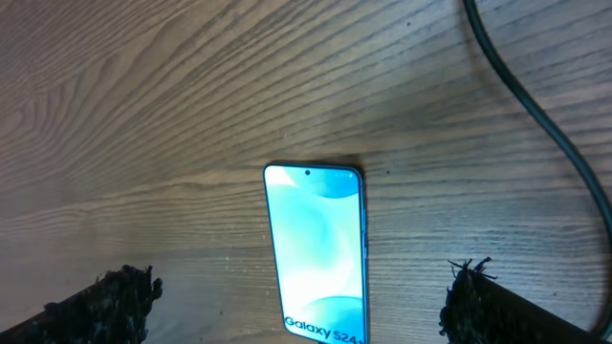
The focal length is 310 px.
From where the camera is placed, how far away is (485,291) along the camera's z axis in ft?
0.258

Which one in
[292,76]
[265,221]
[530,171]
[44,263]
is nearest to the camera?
[530,171]

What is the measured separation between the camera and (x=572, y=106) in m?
0.152

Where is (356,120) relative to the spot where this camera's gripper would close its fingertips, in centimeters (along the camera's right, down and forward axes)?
(3.4, -6.7, 10.4)

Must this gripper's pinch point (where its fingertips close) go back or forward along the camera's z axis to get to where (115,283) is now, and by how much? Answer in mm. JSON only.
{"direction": "back", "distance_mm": 17}

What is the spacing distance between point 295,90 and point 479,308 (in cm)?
16.5

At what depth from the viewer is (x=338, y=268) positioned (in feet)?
0.759

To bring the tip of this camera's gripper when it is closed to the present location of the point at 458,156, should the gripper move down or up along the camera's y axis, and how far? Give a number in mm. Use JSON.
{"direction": "up", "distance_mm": 43}

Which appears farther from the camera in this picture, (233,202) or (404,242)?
(233,202)

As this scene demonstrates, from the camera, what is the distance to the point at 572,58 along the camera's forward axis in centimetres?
14.6

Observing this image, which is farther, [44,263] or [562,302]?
[44,263]

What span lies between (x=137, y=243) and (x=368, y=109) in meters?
0.296

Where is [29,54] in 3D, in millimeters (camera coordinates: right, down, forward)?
(-286, -121, 321)

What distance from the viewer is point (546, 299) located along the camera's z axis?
185 mm

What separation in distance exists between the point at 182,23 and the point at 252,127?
94 millimetres

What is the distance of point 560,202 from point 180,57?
0.268m

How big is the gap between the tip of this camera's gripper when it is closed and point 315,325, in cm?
19.0

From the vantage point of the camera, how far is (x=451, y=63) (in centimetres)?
16.7

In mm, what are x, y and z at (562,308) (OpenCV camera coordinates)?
(154, 82, 183)

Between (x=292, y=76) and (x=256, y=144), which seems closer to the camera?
(x=292, y=76)

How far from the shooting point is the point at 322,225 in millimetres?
225

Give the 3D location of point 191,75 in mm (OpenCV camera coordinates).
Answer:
(-87, -74, 242)

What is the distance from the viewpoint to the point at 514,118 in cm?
16.3

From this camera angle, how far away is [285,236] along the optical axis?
245 millimetres

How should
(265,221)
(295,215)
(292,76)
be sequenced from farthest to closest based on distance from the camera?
(265,221)
(295,215)
(292,76)

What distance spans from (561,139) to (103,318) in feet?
0.663

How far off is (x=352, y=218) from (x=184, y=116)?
160 millimetres
